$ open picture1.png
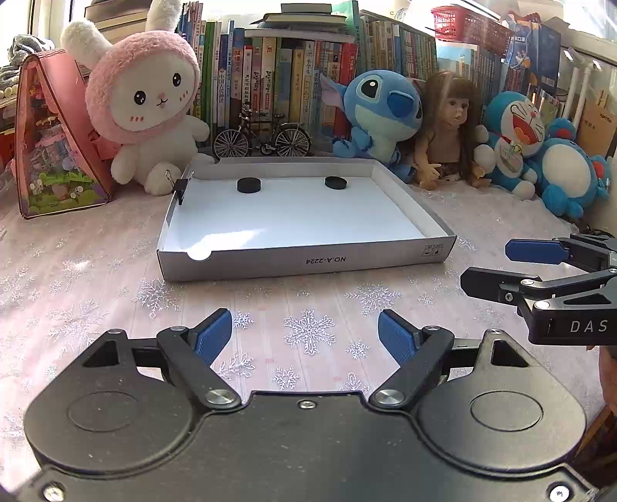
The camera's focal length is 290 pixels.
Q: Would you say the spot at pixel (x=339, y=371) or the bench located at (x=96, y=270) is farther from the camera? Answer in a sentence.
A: Of the spot at pixel (x=339, y=371) and the bench located at (x=96, y=270), the camera is farther from the bench located at (x=96, y=270).
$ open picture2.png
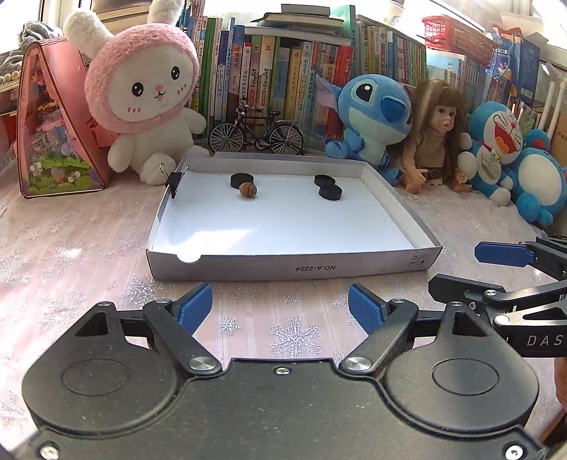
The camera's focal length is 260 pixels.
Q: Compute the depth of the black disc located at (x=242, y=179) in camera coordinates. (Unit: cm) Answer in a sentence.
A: The distance from the camera to the black disc located at (x=242, y=179) comes out to 36.6 cm.
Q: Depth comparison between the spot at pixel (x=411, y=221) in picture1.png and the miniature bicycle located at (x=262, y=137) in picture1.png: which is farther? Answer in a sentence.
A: For the spot at pixel (x=411, y=221) in picture1.png versus the miniature bicycle located at (x=262, y=137) in picture1.png, the deeper object is the miniature bicycle located at (x=262, y=137) in picture1.png.
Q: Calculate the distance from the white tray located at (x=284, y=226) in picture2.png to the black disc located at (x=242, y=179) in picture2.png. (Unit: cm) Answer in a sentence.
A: distance from the white tray located at (x=284, y=226) in picture2.png to the black disc located at (x=242, y=179) in picture2.png is roughly 10.6 cm
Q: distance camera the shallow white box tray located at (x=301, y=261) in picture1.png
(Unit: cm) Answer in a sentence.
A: The distance from the camera to the shallow white box tray located at (x=301, y=261) in picture1.png is 25.4 cm.
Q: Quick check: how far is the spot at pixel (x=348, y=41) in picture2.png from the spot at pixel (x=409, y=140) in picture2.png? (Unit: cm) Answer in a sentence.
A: Between the spot at pixel (x=348, y=41) in picture2.png and the spot at pixel (x=409, y=140) in picture2.png, the distance is 22.6 cm.
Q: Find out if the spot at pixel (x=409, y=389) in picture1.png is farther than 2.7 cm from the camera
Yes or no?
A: yes
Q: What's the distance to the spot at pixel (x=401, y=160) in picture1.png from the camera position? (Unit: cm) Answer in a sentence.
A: The distance between the lens and the spot at pixel (x=401, y=160) in picture1.png is 48.5 cm.
